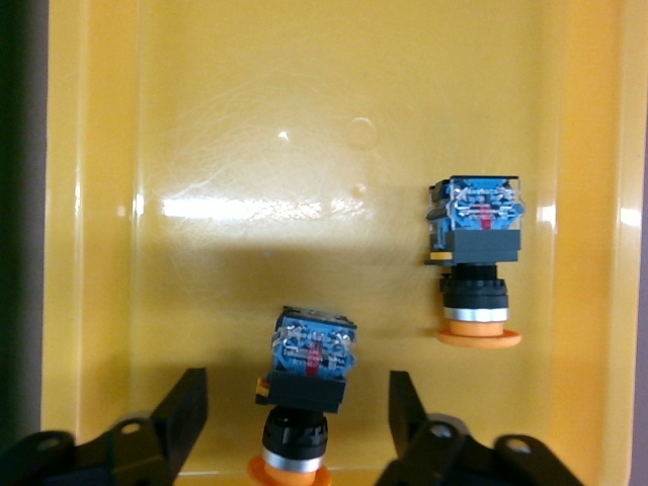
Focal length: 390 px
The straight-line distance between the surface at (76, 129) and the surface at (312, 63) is 11cm.
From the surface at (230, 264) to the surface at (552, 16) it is 21cm.
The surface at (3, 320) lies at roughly 18cm from the camera.
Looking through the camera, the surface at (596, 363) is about 19cm away.
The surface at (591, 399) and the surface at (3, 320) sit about 28cm from each other.
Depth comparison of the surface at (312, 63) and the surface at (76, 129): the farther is the surface at (312, 63).
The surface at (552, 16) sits 21cm from the camera.
